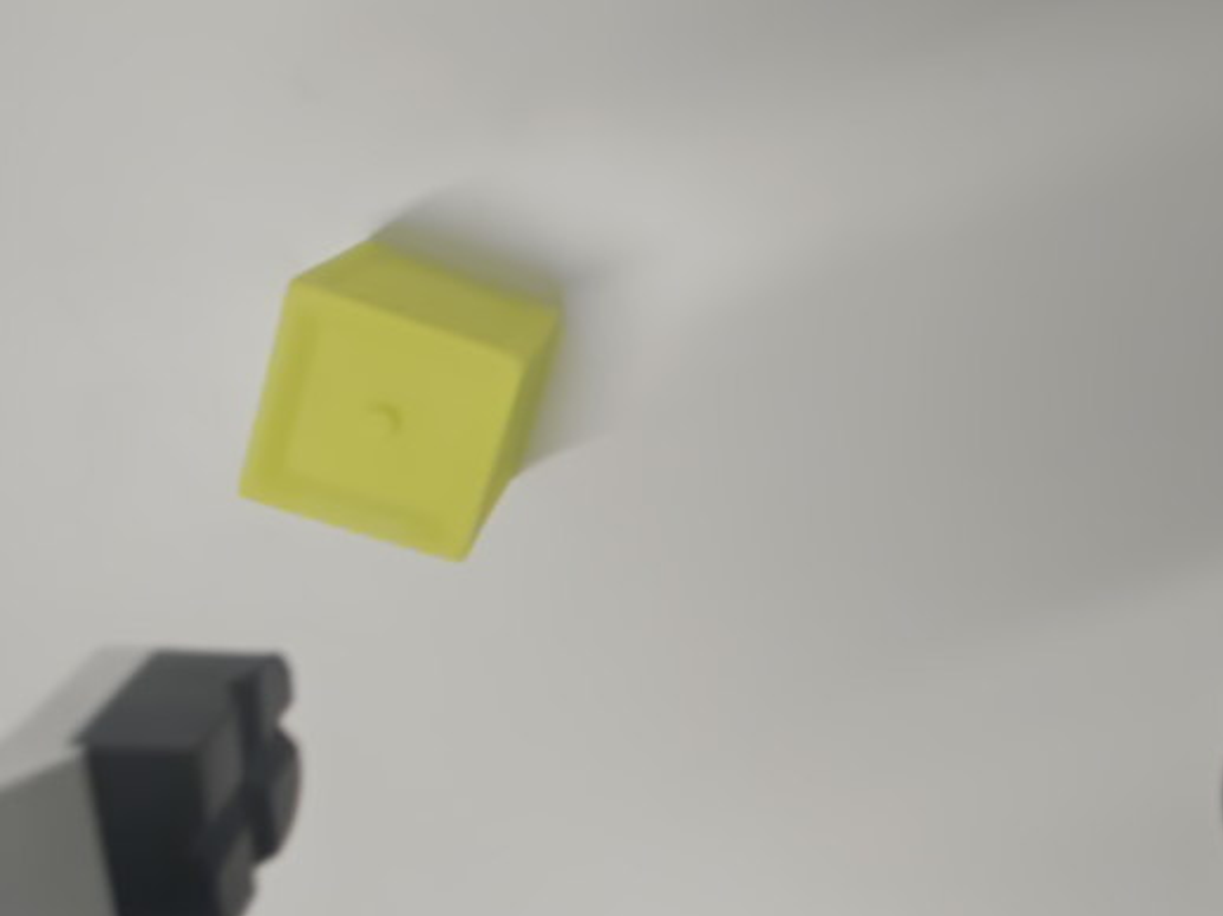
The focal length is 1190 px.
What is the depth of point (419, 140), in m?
0.31
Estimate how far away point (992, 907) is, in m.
0.38
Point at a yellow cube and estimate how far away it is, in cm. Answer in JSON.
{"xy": [407, 374], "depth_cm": 27.3}
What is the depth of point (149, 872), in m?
0.09
